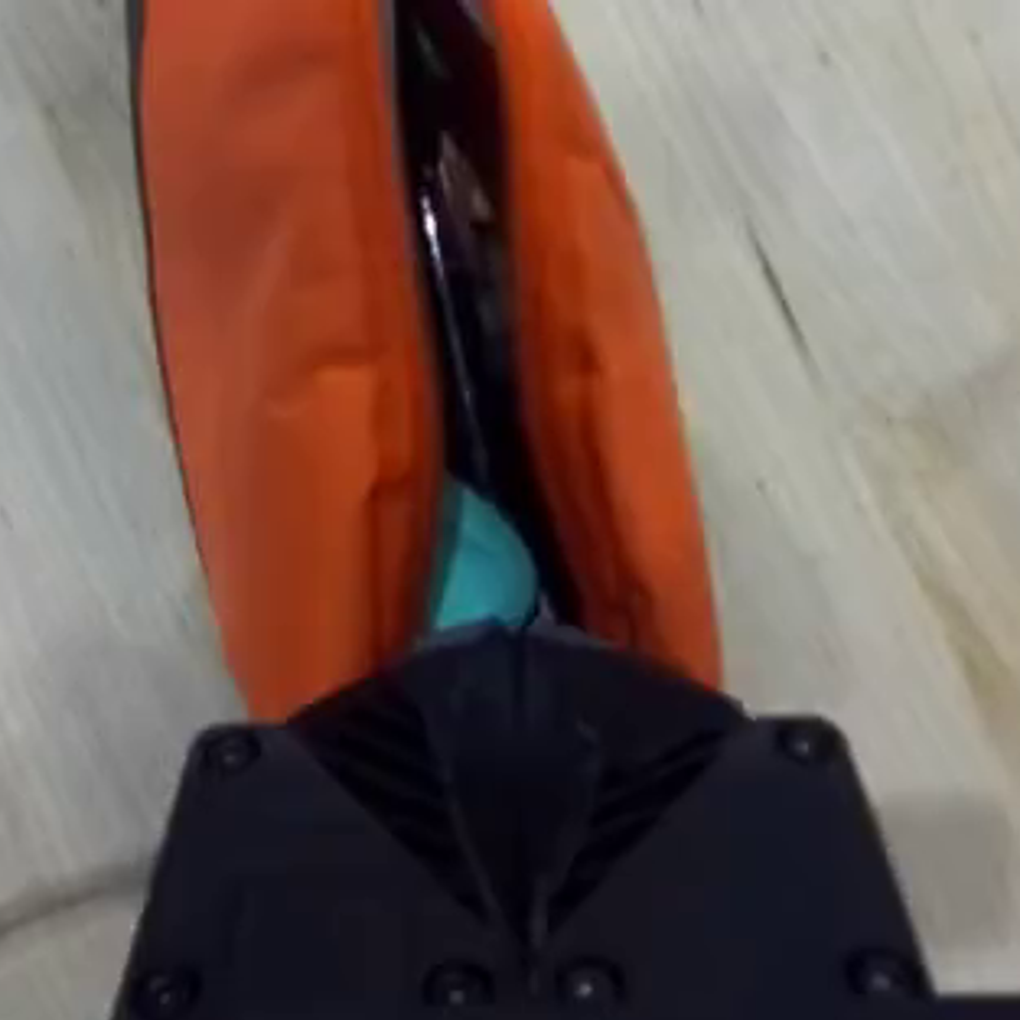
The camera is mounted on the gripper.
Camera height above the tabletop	9.9 in
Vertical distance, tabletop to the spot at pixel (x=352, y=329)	3.8 in
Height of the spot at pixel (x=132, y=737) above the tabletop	0.0 in
